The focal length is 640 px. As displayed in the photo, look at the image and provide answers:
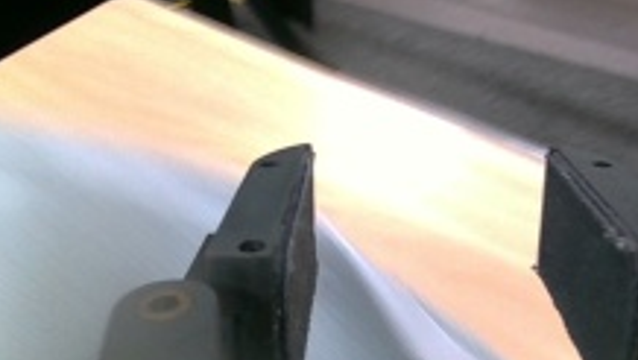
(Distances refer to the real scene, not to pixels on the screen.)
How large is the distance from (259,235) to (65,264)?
1.172 ft

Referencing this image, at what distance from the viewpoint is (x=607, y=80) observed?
1415mm

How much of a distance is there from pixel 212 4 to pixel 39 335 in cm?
112.6

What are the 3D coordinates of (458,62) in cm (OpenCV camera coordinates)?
(33.9, -28.5, 151.6)

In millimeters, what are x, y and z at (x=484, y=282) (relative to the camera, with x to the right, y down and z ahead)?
(93, 57, 353)

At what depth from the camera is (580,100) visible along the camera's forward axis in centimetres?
138.2

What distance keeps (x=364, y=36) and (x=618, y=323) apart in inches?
63.35

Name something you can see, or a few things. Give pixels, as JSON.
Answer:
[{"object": "towel", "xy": [118, 291]}]

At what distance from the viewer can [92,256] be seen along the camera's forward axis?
404 mm

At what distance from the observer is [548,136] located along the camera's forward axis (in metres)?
1.32

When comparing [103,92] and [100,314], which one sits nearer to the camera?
[100,314]

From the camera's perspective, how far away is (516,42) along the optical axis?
1534mm

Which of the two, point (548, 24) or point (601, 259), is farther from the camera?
point (548, 24)

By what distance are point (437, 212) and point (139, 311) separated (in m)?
0.34

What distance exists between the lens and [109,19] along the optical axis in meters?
0.60

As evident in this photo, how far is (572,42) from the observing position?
1505 millimetres

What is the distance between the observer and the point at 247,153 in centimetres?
45.1

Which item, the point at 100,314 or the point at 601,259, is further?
the point at 100,314
